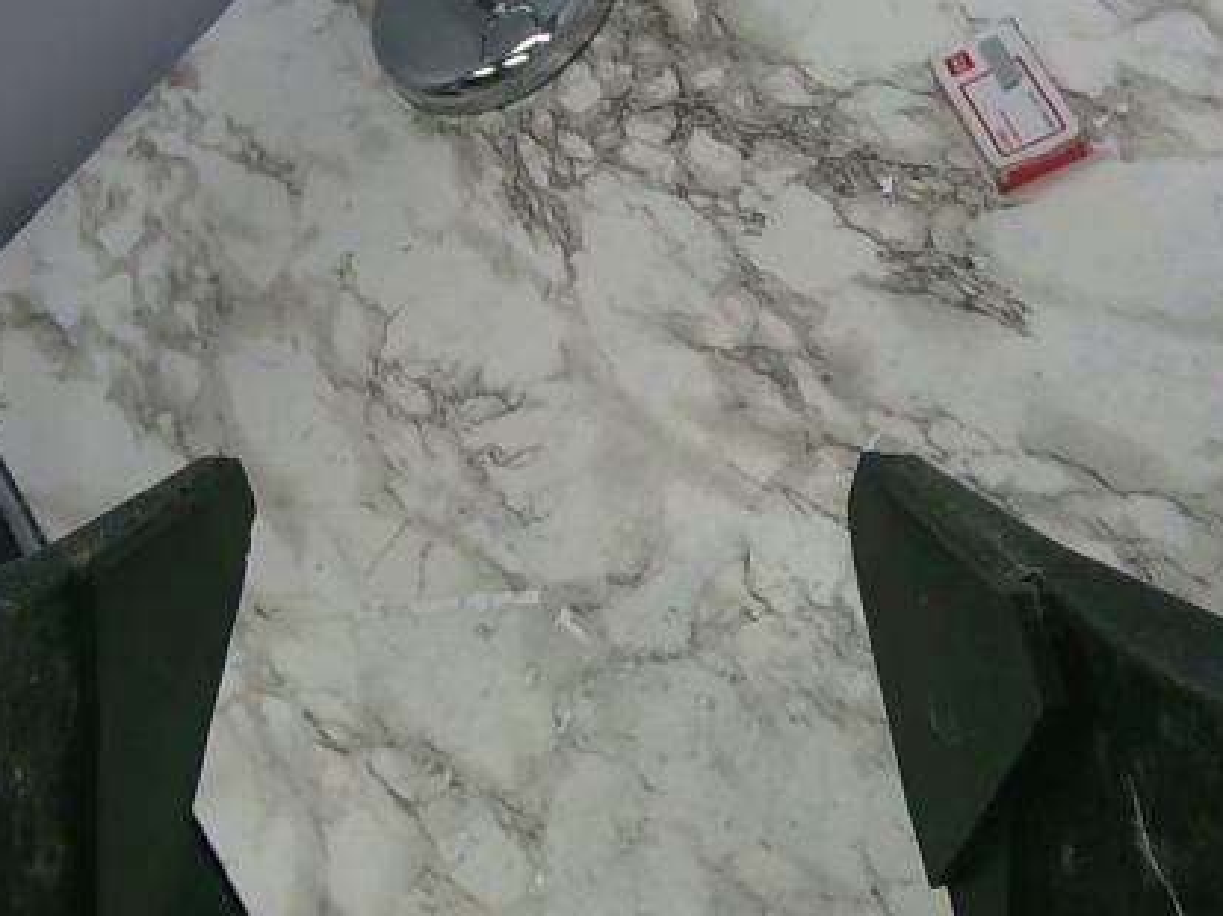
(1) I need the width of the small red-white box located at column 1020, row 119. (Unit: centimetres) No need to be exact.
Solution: 4 centimetres.
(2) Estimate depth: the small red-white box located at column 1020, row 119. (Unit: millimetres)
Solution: 457 millimetres.
